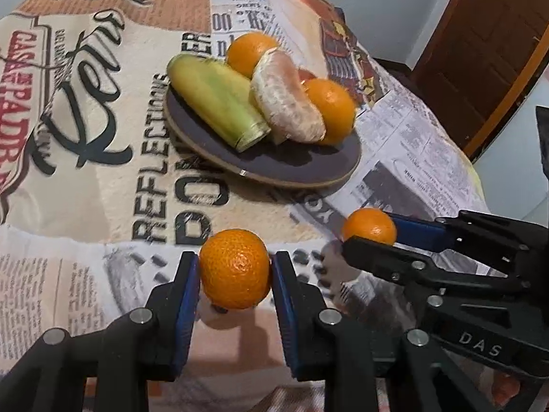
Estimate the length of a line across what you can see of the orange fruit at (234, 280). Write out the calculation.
Real size ≈ 3.4 cm
Opposite edges: (234, 229), (234, 309)
Apparent size = 309 - 229 = 80 px
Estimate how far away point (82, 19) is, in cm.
32.3
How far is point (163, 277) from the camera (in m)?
0.170
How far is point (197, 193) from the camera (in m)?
0.217
